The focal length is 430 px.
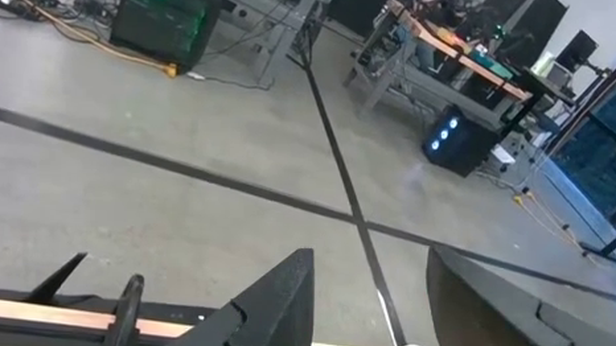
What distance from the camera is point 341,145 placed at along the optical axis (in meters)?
3.106

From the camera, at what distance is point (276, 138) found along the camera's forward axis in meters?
2.731

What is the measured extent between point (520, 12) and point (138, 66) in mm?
3016

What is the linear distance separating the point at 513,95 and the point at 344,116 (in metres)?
1.478

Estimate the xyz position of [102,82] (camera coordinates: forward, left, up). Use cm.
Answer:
(228.6, 105.0, 46.2)

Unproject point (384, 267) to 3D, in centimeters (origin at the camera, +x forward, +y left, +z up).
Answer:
(223.1, -40.5, -50.2)

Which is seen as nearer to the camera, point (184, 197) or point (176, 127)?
point (184, 197)

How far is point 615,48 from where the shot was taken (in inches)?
168.02

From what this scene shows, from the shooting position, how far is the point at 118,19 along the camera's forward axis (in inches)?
99.28

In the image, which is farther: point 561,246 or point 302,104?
point 561,246

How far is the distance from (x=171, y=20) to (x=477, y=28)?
7.796 feet

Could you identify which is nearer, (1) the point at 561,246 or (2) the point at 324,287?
(2) the point at 324,287

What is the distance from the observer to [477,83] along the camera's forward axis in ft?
11.991

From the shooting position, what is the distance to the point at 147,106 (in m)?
2.315

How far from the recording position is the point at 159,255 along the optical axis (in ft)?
5.303

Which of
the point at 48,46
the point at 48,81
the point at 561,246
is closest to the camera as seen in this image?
the point at 48,81

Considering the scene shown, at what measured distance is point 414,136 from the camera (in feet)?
13.210

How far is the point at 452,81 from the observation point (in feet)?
11.940

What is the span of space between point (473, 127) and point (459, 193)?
1.875 ft

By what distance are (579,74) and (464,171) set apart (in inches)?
58.80

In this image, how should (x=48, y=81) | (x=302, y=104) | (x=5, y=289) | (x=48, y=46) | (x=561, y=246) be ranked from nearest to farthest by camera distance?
(x=5, y=289) → (x=48, y=81) → (x=48, y=46) → (x=302, y=104) → (x=561, y=246)

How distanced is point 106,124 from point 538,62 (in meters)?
3.530

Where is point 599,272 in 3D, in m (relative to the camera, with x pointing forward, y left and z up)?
(3.710, -2.697, -0.921)
